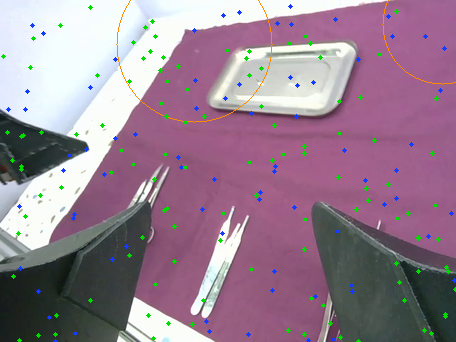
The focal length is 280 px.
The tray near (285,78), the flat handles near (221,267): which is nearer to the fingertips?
The flat handles.
